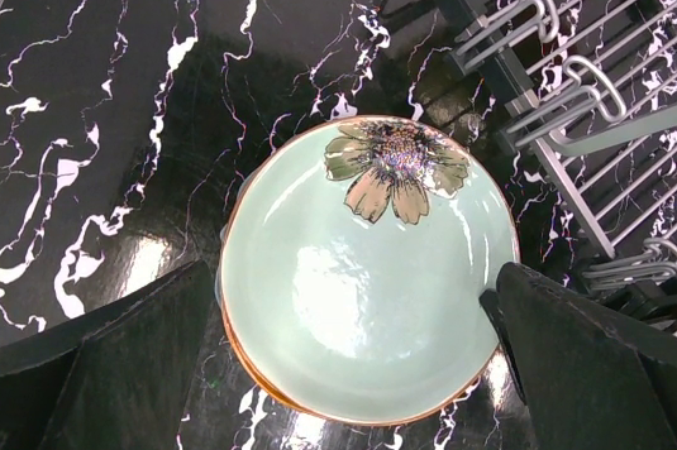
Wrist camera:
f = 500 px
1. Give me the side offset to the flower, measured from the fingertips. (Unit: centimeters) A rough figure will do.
right: 3 centimeters
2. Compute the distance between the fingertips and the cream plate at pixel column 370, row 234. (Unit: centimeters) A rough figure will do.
roughly 19 centimeters
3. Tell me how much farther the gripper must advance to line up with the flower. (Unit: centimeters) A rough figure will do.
roughly 16 centimeters
